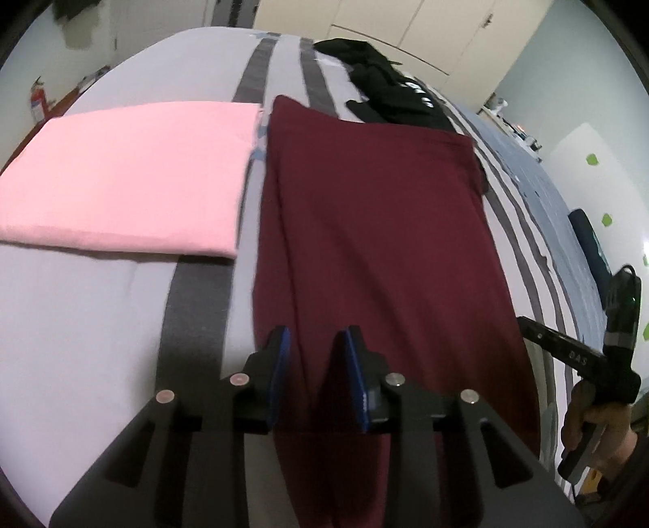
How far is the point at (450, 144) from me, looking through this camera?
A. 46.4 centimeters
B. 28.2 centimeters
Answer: B
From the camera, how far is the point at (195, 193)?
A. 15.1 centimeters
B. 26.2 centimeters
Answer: A
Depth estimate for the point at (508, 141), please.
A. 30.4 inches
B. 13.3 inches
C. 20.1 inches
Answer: A
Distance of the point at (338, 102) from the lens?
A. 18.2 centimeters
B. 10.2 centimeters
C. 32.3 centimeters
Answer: C
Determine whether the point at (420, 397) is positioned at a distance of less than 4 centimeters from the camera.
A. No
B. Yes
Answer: A
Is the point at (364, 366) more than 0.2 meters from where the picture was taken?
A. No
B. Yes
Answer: A
